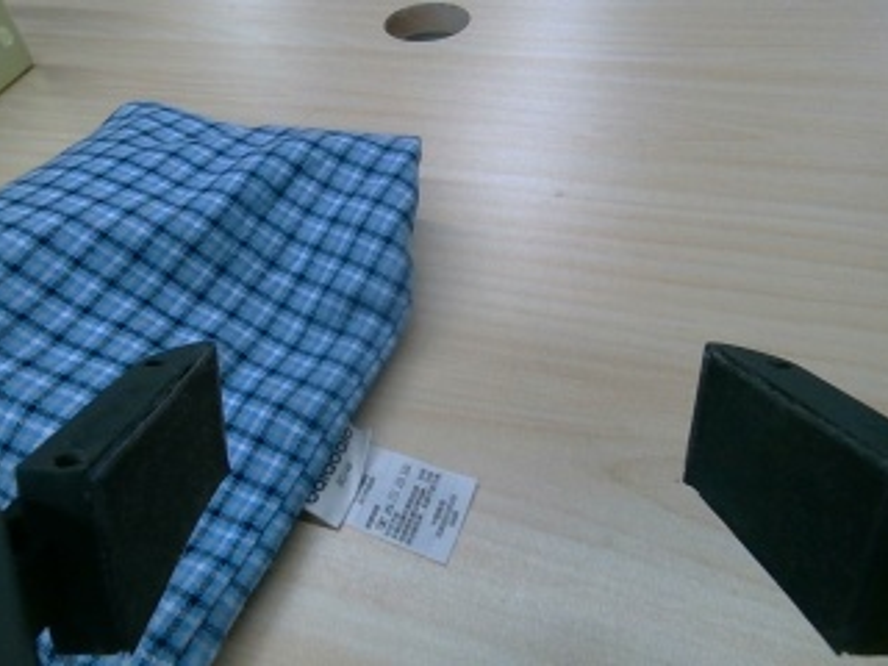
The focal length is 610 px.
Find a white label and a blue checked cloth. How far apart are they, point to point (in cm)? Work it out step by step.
White label: at (412, 503), depth ~ 16.8 cm
Blue checked cloth: at (201, 228), depth ~ 18.7 cm
Gap across the image ~ 10.3 cm
Depth gap = 18.7 - 16.8 = 1.9 cm
Straight-line distance = sqrt(gap across the image**2 + depth gap**2) = sqrt(10.3**2 + 1.9**2) = 10.5 cm
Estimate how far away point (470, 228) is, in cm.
23.5
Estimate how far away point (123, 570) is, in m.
0.067
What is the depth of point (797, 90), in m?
0.273
